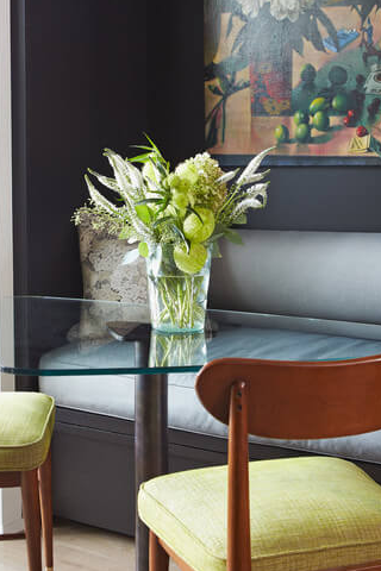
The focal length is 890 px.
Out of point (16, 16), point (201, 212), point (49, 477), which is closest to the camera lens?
point (201, 212)

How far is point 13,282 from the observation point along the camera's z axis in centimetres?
310

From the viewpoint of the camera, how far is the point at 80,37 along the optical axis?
324 cm

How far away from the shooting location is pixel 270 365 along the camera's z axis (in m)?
1.42

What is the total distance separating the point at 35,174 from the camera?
10.1ft

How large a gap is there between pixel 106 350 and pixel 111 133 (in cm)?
163

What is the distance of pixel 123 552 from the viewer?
2.87m

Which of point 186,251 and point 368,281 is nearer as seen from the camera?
point 186,251

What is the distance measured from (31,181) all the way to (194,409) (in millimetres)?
989

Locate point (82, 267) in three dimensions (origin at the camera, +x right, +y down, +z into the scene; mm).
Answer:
(-396, -69, 3272)

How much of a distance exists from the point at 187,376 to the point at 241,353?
621 millimetres

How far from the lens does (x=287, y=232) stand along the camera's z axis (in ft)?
10.8

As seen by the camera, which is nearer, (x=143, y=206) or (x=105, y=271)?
(x=143, y=206)

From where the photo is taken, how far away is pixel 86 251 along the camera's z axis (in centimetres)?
325

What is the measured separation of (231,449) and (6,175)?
1.82 meters

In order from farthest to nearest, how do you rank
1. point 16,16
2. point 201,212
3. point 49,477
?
point 16,16 → point 49,477 → point 201,212

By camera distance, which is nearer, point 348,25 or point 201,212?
point 201,212

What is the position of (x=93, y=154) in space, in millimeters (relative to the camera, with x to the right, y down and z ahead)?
(-373, -505, 3381)

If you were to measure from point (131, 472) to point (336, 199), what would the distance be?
48.3 inches

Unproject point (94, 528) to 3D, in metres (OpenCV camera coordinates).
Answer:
(-0.32, 0.81, 3.06)

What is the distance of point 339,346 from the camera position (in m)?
2.11

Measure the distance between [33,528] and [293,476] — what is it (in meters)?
0.74

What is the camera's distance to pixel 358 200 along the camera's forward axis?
3.23 metres
